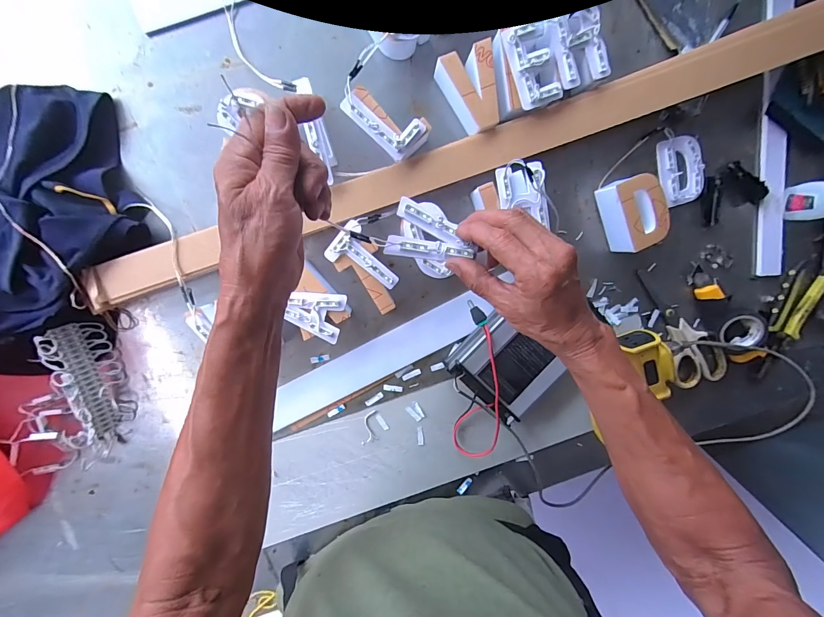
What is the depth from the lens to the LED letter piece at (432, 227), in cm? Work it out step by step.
Opposite edges: (400, 199), (475, 257)
True size across the line of sight ≈ 8.4 cm
Size in pixels = √((475 − 400)² + (257 − 199)²) = 95 px
Focal length ≈ 370 px
Distance = focal length × true size ÷ size in pixels = 370 × 8.4 ÷ 95 = 32.7 cm
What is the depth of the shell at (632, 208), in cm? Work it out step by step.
Opposite edges: (623, 179), (643, 250)
True size across the line of sight ≈ 9.1 cm
Size in pixels = √((643 − 623)² + (250 − 179)²) = 74 px
Distance = focal length × true size ÷ size in pixels = 370 × 9.1 ÷ 74 = 45.5 cm
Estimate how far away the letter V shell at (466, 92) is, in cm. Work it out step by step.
Opposite edges: (454, 51), (485, 130)
True size across the line of sight ≈ 9.8 cm
Size in pixels = √((485 − 454)² + (130 − 51)²) = 85 px
Distance = focal length × true size ÷ size in pixels = 370 × 9.8 ÷ 85 = 42.7 cm
